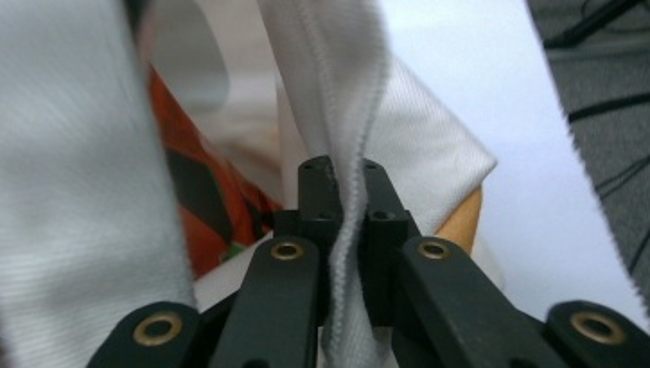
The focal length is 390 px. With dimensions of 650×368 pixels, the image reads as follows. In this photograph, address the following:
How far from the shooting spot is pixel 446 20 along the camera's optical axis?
27.8 centimetres

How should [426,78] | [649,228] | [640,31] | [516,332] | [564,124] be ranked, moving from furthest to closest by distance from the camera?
[640,31]
[649,228]
[426,78]
[564,124]
[516,332]

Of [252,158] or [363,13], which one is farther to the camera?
[252,158]

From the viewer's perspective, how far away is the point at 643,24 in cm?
119.2

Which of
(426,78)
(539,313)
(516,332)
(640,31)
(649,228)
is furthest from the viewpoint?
(640,31)

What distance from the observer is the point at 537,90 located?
22.2cm

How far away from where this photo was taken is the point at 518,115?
0.215 m

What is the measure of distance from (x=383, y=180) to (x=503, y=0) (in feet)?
0.822

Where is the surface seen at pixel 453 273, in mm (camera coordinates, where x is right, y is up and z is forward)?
(22, -15, 67)

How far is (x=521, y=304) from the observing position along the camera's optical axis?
0.160 m

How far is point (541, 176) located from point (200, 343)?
0.184 metres

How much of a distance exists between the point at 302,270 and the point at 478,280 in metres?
0.029

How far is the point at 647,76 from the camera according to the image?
3.566 feet

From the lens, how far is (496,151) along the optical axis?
0.205 meters

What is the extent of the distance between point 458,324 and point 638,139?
1.221 meters

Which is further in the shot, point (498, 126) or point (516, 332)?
point (498, 126)

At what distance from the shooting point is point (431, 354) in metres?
0.066

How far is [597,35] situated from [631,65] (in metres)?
0.159

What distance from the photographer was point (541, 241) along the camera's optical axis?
173 millimetres

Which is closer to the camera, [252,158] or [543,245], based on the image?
[543,245]

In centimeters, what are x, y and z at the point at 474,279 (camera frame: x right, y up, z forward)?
(2.5, -1.6, 6.6)

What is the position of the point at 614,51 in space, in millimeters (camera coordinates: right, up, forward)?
(859, 394, 1162)

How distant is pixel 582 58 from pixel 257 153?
129.6 cm
